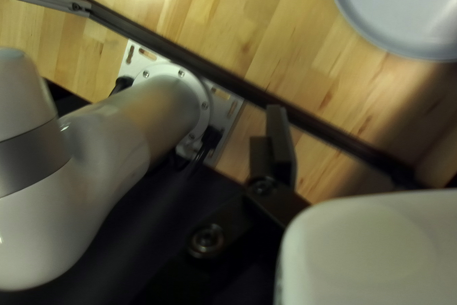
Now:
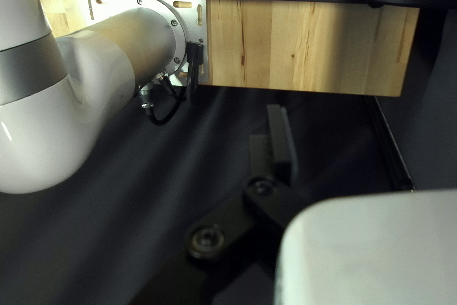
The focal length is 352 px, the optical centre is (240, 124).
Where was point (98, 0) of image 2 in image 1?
[141, 51]
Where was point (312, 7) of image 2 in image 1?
[339, 151]
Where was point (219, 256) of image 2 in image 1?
on the gripper
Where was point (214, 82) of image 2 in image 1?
[217, 167]
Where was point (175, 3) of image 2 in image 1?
[214, 89]
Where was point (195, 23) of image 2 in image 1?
[224, 114]
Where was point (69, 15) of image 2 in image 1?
[107, 47]
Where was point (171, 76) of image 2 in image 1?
[179, 147]
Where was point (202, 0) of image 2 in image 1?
[241, 98]
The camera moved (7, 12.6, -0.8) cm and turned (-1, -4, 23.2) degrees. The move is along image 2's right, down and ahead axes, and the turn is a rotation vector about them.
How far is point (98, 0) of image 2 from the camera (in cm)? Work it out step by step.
Match in image 1: (141, 51)
Lens distortion: small
Corrected for the turn = (141, 51) rotated by (1, 4, -23.2) degrees = (145, 86)
Shift in y = 86 - 0 = 86 px
Pixels from centre = 86 - 124 = -38 px
Depth = (focal length * move down - pixels from centre * move ahead) / shift = (352 * 12.6 - (-38) * (-0.8)) / 86 = (4435.2 - 30.4) / 86 = 4404.8 / 86 = 51.2 cm
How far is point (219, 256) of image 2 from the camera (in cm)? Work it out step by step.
Match in image 1: it moves with the camera, so can't triangulate
Depth by eye: about 9.0 cm
